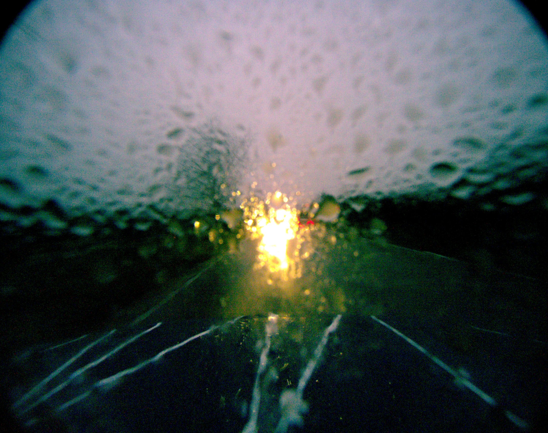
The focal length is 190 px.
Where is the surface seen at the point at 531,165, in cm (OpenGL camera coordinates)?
(1188, 244, -891)

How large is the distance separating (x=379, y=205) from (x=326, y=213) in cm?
1945

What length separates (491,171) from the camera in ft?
31.8

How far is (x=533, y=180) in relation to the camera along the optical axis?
26.4ft

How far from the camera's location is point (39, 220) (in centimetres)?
1546

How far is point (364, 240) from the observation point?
1216 cm

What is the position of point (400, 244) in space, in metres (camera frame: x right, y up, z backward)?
(6.97, -1.44, -10.71)

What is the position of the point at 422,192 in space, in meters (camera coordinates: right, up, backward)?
(11.36, 2.02, -14.88)

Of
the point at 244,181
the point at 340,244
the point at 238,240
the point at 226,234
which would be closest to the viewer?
the point at 340,244

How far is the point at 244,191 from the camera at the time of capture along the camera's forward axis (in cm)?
3114

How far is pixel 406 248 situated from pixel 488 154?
766cm

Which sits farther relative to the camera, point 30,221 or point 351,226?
point 351,226

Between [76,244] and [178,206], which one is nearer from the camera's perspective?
[178,206]

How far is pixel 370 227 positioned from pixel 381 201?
3.08 metres

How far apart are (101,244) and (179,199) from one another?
1241 cm

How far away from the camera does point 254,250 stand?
32.1 ft

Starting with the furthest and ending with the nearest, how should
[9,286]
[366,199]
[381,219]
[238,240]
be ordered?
[366,199] > [381,219] > [238,240] > [9,286]

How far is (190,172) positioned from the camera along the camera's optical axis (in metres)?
12.4

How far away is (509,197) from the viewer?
788 cm

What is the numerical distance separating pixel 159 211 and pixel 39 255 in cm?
1058

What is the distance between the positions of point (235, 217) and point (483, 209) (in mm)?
26978

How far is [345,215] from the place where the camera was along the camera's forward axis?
27303 mm
